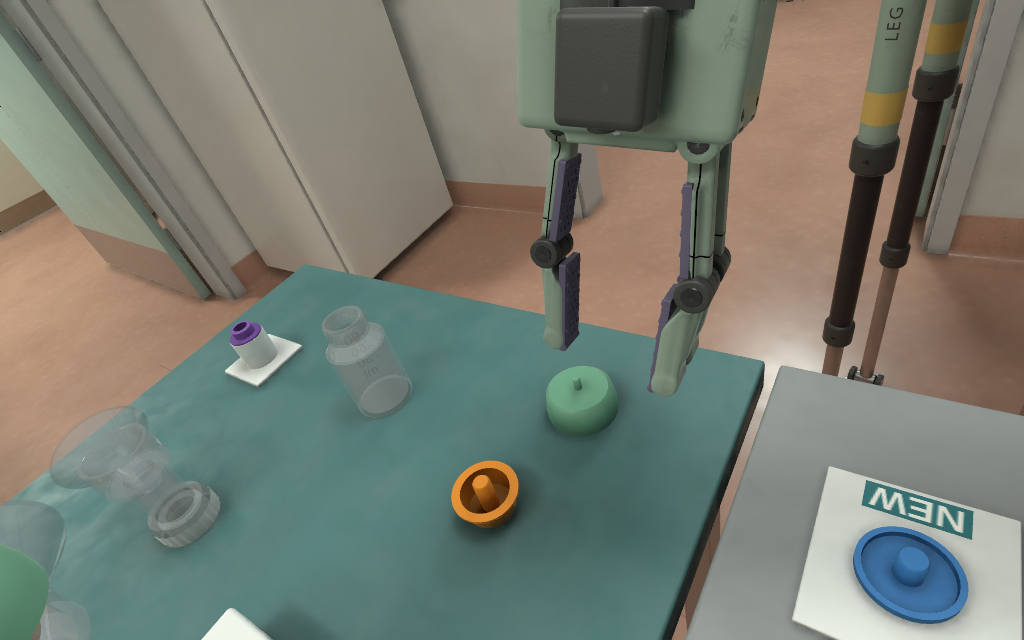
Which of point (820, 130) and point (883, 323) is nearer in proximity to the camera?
point (883, 323)

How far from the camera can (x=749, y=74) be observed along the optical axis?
0.182 meters

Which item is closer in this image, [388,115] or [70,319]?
[388,115]

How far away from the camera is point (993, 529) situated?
29.2cm

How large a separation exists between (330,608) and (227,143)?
6.539ft

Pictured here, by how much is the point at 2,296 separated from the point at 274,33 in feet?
8.599

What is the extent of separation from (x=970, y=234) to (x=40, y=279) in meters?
4.198

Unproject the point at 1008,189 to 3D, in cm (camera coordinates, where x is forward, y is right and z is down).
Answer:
(139.1, 125.0, -32.9)

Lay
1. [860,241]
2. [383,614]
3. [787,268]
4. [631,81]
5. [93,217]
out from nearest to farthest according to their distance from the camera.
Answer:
[631,81]
[383,614]
[860,241]
[787,268]
[93,217]

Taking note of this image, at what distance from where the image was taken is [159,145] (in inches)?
79.40

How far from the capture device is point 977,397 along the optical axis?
3.984 ft

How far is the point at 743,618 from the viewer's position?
0.291m

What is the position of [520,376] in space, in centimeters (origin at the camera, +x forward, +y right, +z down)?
(46.6, 0.7, 4.8)

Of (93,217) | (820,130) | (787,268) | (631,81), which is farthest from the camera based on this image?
(93,217)

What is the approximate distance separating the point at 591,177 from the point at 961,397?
1.354 m

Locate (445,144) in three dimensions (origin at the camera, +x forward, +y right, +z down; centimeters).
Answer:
(232.0, -27.9, -73.7)

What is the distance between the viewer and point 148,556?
418 millimetres

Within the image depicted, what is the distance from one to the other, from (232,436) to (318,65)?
63.91 inches

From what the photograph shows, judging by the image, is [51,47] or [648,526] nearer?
[648,526]

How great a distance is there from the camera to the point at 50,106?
190.9cm

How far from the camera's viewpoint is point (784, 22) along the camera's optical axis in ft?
10.896

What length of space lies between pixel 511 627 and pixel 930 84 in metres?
0.959

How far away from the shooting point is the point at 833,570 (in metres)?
0.295
